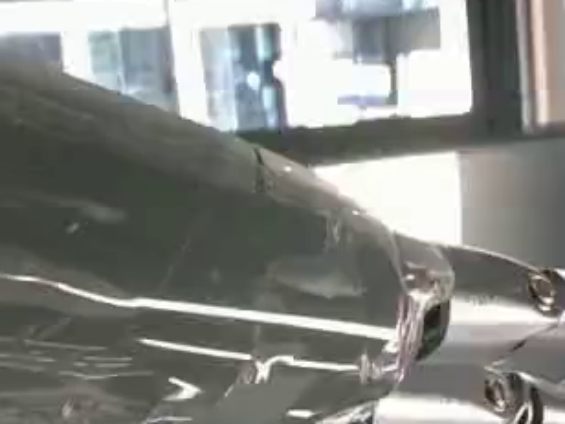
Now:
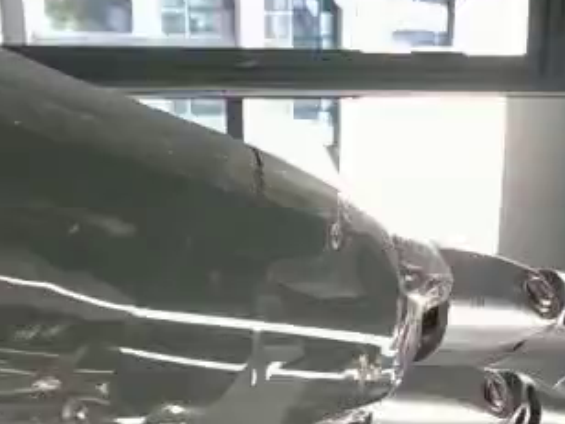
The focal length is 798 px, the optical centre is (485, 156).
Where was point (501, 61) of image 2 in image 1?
[448, 120]
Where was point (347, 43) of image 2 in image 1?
[292, 114]
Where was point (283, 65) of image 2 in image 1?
hidden
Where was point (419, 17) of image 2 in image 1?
[362, 81]
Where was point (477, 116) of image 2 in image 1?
[431, 177]
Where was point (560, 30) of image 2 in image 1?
[502, 81]
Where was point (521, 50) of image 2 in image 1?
[467, 106]
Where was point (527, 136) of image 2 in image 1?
[484, 189]
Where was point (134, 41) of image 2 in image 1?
hidden
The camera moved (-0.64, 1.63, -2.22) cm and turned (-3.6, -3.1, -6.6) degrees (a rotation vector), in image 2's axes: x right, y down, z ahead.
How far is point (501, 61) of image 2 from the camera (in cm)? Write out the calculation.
Same point in image 1: (448, 120)
Lens distortion: small
With the camera's turn undone = (448, 120) rotated by (3.6, 3.1, 6.6) degrees = (498, 68)
Parallax in y = 68 - 61 = 7 px, too small to triangulate
Depth by eye ≈ 298.9 cm
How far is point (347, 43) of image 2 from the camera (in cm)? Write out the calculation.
Same point in image 1: (292, 114)
Lens distortion: small
With the camera's turn undone = (292, 114) rotated by (3.6, 3.1, 6.6) degrees = (345, 45)
Parallax in x = 345 - 347 = -2 px, too small to triangulate
Depth by eye ≈ 287.7 cm
